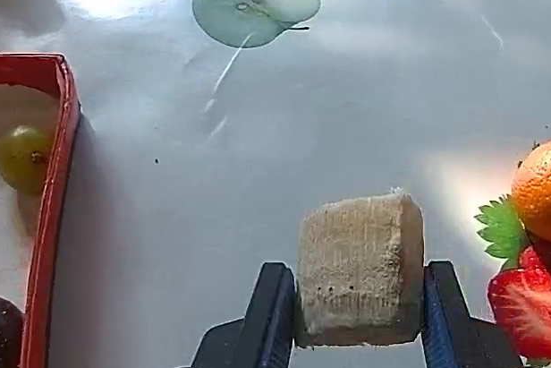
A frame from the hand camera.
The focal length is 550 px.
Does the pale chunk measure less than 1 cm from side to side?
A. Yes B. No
B
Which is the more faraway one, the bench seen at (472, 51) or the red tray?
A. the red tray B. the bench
B
